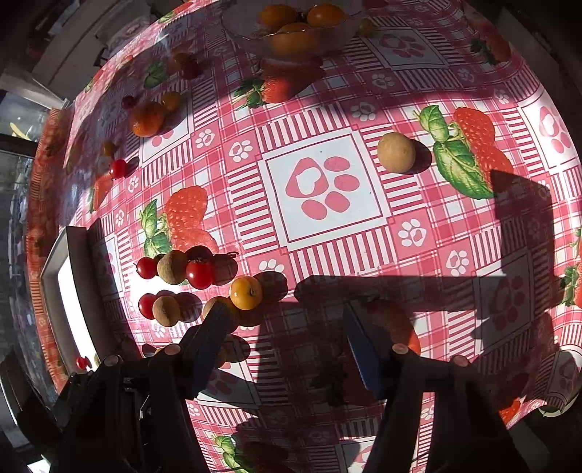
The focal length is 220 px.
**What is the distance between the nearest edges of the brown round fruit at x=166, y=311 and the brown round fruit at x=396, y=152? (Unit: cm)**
18

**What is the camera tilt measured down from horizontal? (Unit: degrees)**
77

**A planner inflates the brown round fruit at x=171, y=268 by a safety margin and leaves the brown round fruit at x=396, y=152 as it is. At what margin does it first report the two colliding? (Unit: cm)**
15

